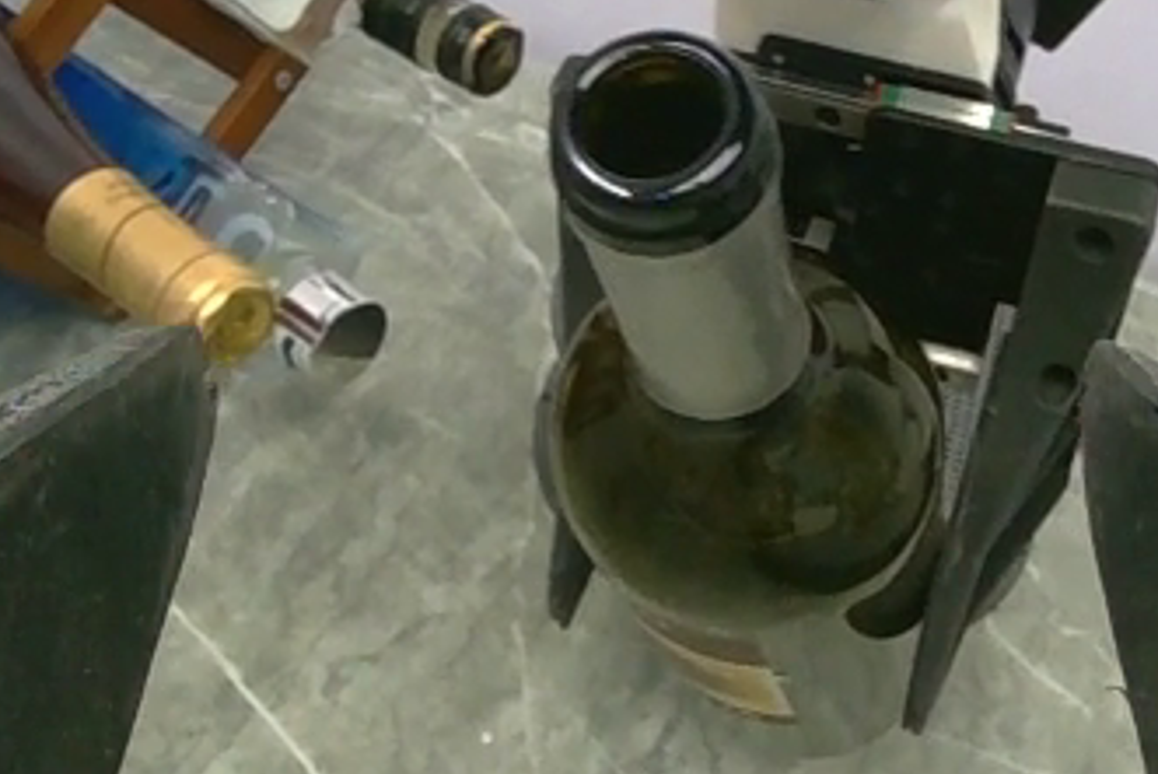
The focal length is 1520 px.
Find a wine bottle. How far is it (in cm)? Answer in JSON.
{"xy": [743, 429], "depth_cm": 24.9}
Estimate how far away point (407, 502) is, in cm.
54.3
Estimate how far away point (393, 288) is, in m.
0.645
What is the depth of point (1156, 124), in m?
0.765
